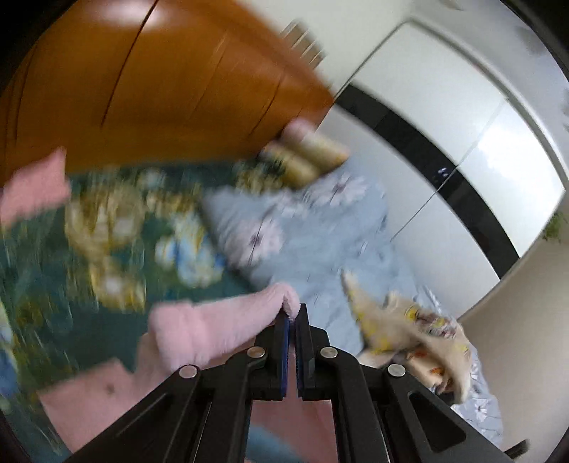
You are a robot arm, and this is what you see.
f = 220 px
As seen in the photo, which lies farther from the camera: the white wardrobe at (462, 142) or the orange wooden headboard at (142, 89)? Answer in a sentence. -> That would be the white wardrobe.
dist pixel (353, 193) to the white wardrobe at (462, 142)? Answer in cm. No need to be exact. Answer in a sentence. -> It's about 119 cm.
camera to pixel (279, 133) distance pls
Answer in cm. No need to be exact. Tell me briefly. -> 101 cm, roughly.
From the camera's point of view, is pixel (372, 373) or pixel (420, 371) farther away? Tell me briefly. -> Looks like pixel (420, 371).
